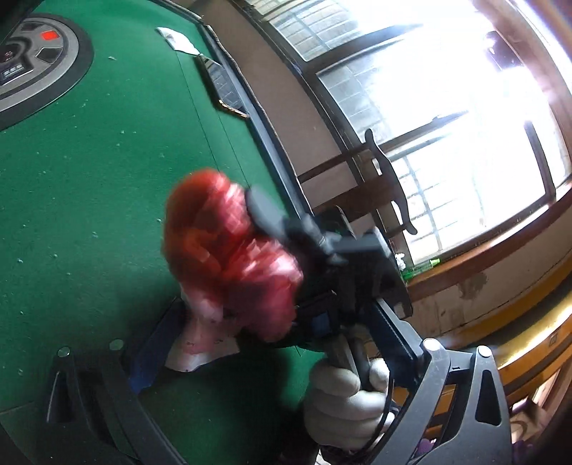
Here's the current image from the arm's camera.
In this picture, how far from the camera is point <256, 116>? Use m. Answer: Roughly 0.391 m
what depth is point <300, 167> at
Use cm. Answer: Roughly 107.9 cm
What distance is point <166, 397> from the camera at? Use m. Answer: Roughly 0.097 m
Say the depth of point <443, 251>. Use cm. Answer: Roughly 90.6 cm
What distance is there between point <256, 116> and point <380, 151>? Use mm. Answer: Roughly 594 mm
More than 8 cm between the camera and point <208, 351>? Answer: Yes
